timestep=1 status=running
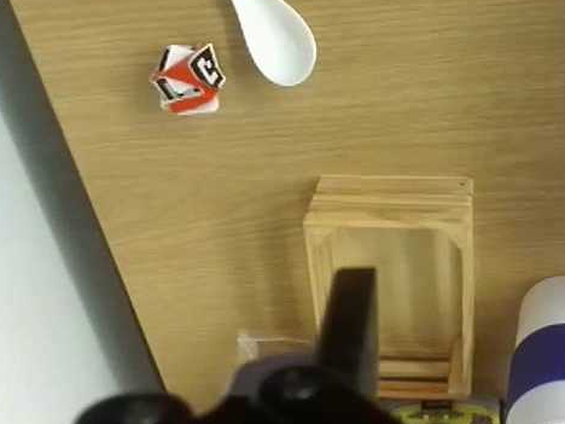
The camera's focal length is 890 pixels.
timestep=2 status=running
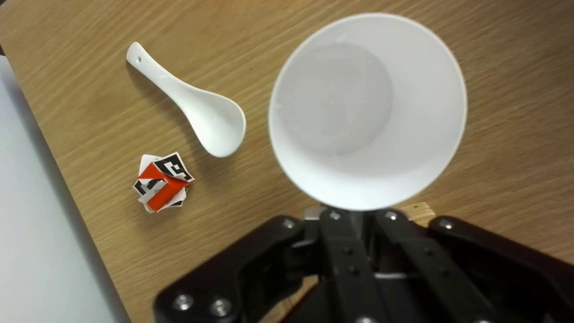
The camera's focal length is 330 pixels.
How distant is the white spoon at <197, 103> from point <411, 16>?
0.167 m.
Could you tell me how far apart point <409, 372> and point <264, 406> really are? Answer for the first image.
0.597 m.
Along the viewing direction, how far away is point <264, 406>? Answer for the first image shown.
0.115 m.
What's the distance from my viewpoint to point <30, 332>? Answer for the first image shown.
0.791 m.
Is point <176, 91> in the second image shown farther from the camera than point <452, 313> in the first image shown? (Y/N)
N.
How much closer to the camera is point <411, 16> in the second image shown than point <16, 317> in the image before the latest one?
0.548 m.
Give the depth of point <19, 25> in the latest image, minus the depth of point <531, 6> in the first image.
-0.229 m.
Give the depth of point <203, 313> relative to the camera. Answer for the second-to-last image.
0.747 m.
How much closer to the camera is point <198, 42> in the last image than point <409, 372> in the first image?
0.432 m.
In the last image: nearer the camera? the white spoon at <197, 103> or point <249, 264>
Point <249, 264>.
